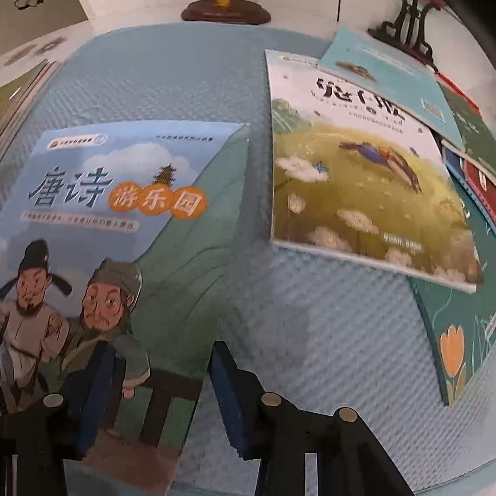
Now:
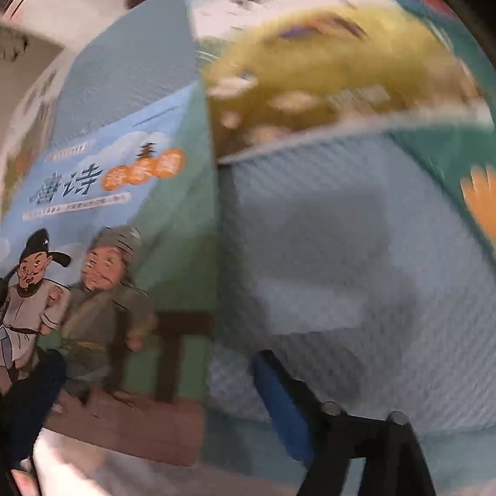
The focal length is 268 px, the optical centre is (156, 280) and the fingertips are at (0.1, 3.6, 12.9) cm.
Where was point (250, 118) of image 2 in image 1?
[315, 213]
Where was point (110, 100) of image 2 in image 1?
[131, 95]
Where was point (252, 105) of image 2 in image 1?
[319, 200]
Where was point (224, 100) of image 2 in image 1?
[293, 179]
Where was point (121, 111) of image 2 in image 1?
[143, 113]
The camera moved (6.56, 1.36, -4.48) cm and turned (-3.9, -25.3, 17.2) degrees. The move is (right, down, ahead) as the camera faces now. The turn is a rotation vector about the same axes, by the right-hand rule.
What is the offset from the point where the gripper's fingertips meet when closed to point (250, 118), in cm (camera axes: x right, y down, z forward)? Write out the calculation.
Same point in image 1: (315, 213)
Lens distortion: noticeable, but triangulation still works here
Without the rotation = (315, 213) rotated by (3.9, 25.3, -17.2) degrees = (506, 61)
Disparity in x = 506 - 250 = 256 px
Pixels from centre = 506 - 156 = 350 px
Depth = (focal length · move right - pixels from centre · move ahead) / disparity = (268 · 6.56 - 350 · (-4.48)) / 256 = (1758.08 - (-1568)) / 256 = 3326.08 / 256 = 13.0 cm
Right of the camera ≈ 5.6 cm
Down from the camera ≈ -9.6 cm
Offset = (right, down, depth) - fingertips = (5.6, -9.6, 13.0) - (0.1, 3.6, 12.9) = (5.5, -13.2, 0.1) cm
Would closing now pinch that exact spot? no
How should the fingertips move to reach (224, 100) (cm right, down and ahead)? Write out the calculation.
Same point in image 1: (293, 179)
Lens distortion: noticeable, but triangulation still works here
Without the rotation = (293, 179) rotated by (3.9, 25.3, -17.2) degrees = (446, 34)
Disparity in x = 446 - 224 = 222 px
Pixels from centre = 446 - 156 = 290 px
Depth = (focal length · move right - pixels from centre · move ahead) / disparity = (268 · 6.56 - 290 · (-4.48)) / 222 = (1758.08 - (-1299.2)) / 222 = 3057.28 / 222 = 13.8 cm
Right of the camera ≈ 4.3 cm
Down from the camera ≈ -11.5 cm
Offset = (right, down, depth) - fingertips = (4.3, -11.5, 13.8) - (0.1, 3.6, 12.9) = (4.2, -15.1, 0.9) cm
Would closing now pinch that exact spot? no
